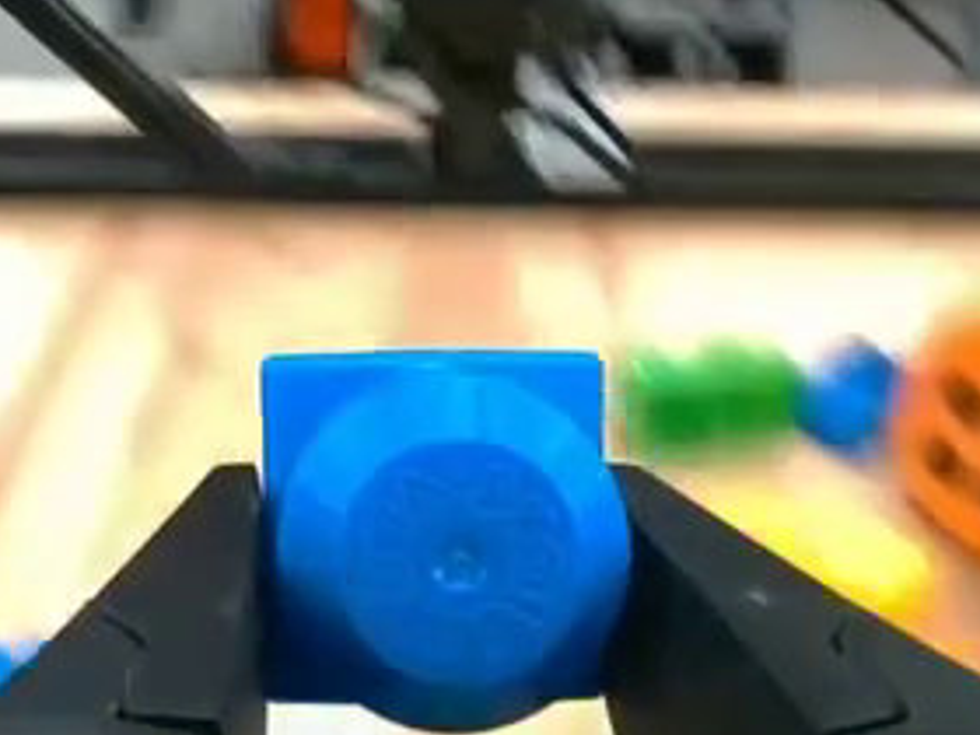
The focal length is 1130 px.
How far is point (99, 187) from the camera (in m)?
0.63
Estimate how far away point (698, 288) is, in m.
0.53
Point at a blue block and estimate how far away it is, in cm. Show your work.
Location: (446, 530)
Opposite edges: (444, 351), (444, 729)
Span in pixels = 729 − 351 = 378 px
True span ≈ 2.9 cm
Distance from the camera = focal length × true span ÷ span in pixels = 1130 × 2.9 ÷ 378 = 8.7 cm
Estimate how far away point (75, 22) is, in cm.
57.8
